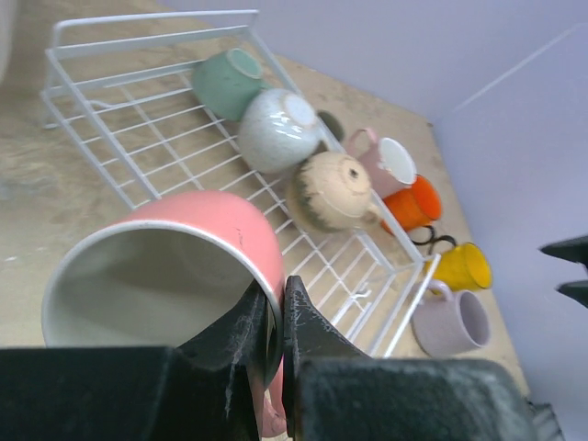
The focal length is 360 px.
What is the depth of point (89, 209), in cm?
36.5
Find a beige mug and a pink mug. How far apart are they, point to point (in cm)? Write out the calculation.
Beige mug: at (450, 322), depth ≈ 54.7 cm
Pink mug: at (390, 167), depth ≈ 55.4 cm
Difference in the image plane ≈ 25.5 cm
Depth difference = 55.4 − 54.7 = 0.7 cm
Total distance = √(difference in the image plane² + depth difference²) = √(25.5² + 0.7²) = 25.5 cm
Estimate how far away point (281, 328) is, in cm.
9.0
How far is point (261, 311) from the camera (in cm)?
10.6
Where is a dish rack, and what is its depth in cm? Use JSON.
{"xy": [127, 107], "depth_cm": 43.6}
